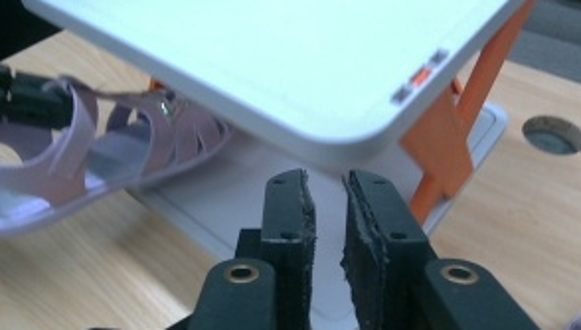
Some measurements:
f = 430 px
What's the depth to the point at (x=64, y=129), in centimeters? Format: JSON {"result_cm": 26.7}
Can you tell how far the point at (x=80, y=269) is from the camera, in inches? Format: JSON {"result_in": 12.2}
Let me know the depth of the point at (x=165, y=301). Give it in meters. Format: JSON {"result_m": 0.287}
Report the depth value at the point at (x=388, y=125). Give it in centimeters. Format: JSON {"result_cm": 13.9}
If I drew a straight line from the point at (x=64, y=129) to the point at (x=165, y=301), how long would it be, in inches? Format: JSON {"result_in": 5.1}
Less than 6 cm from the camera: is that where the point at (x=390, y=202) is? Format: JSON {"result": false}
